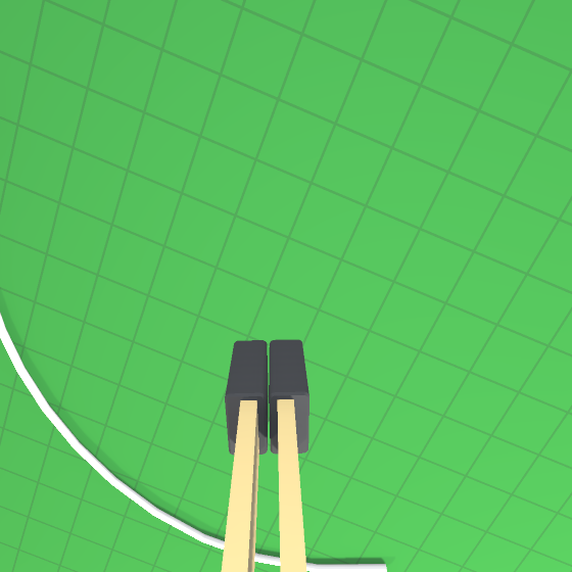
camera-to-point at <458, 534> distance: 263 millimeters
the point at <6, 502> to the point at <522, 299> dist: 360 millimeters
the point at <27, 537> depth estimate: 290 millimeters
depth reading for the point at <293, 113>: 207 millimeters
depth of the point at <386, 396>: 243 millimeters
